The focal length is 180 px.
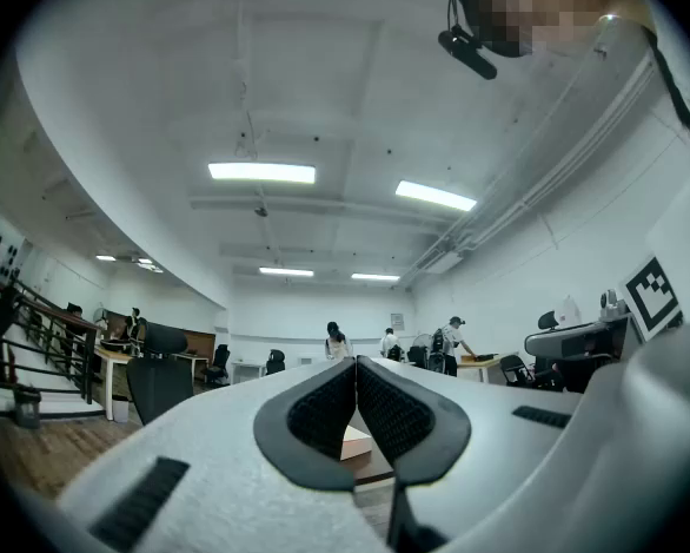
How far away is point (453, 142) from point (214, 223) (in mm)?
4598

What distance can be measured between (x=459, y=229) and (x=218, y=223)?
4.93 meters

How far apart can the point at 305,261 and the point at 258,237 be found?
1.22m

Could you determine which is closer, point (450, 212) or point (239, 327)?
point (450, 212)

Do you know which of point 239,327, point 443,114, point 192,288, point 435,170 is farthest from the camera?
point 239,327

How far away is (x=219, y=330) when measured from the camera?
4338 millimetres

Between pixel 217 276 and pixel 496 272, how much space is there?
6.14 metres

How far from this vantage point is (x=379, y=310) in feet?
17.64

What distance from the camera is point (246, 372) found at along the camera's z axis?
4124 millimetres

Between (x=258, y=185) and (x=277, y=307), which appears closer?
(x=258, y=185)

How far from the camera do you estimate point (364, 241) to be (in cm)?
400.0

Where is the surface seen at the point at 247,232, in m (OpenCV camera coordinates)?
(-2.138, -0.944, 3.588)

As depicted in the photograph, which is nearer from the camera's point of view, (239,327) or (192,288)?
(192,288)

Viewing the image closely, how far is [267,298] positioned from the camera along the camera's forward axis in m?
4.92

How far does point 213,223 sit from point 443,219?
187.71 inches

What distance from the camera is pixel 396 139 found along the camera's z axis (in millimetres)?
2020

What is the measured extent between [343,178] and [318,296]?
345.3cm

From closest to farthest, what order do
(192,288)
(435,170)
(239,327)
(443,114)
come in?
(443,114) < (435,170) < (192,288) < (239,327)

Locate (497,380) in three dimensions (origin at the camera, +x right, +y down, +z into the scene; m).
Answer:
(2.580, 1.809, 2.235)

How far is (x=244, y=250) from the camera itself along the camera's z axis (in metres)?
4.04

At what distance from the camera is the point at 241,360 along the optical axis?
425.2 centimetres

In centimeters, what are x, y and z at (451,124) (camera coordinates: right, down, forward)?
(142.5, -203.7, 170.6)

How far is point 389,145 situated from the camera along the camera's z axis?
210.4 cm
